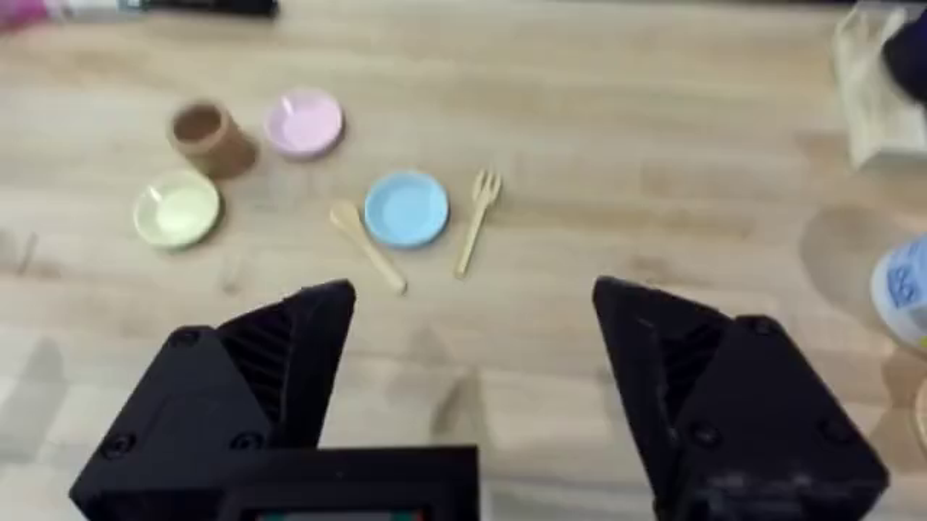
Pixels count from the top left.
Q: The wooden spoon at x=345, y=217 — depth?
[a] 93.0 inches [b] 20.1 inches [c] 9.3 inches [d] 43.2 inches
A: b
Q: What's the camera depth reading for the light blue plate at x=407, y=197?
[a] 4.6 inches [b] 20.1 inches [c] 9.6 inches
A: b
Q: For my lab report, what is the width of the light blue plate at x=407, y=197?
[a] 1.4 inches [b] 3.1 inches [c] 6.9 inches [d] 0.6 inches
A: b
